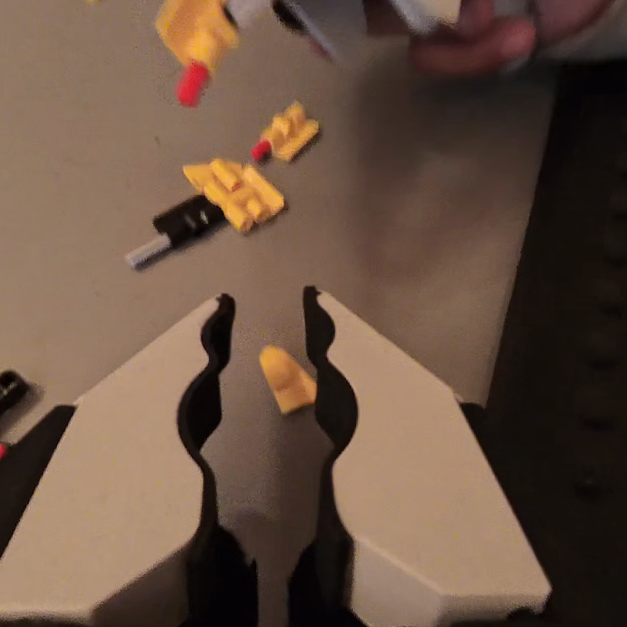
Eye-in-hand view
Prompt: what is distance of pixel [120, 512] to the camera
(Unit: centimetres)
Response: 7.1 centimetres

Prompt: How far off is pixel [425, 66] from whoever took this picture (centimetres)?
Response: 22.4 centimetres

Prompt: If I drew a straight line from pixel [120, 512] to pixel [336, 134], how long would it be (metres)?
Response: 0.208 metres

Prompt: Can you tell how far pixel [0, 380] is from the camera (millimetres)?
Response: 163 millimetres

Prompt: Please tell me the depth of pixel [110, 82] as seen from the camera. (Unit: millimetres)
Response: 251 millimetres

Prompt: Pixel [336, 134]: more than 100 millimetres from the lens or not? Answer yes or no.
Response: Yes

